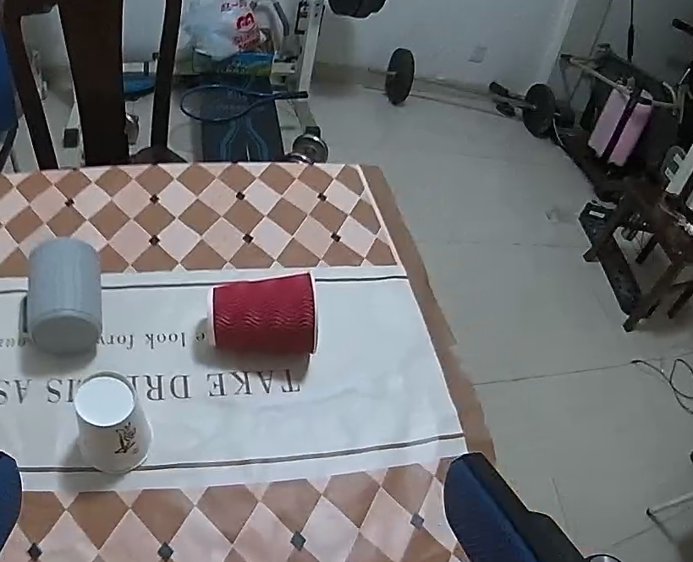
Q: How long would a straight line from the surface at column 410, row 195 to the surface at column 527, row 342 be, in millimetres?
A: Just about 735 millimetres.
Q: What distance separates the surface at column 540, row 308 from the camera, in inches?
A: Approximately 70.8 inches.
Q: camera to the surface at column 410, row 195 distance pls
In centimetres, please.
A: 203.8 centimetres or so.
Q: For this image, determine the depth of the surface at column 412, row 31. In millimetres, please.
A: 2380 millimetres, roughly.
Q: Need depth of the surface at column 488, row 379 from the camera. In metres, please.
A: 1.536 metres or so.
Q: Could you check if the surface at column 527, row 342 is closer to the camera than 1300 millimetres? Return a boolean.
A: False
